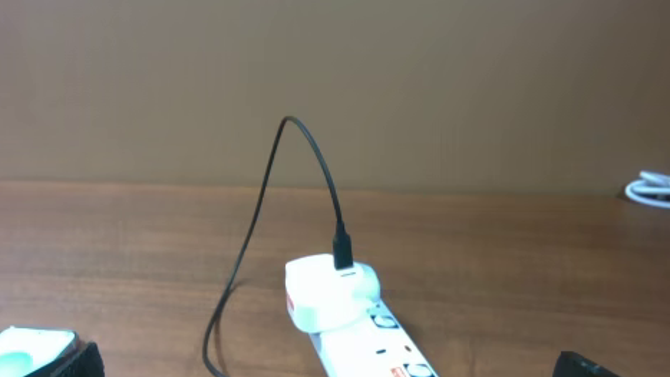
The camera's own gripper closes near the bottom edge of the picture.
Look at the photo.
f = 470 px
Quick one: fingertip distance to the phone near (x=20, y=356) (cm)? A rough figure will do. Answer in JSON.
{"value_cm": 35}

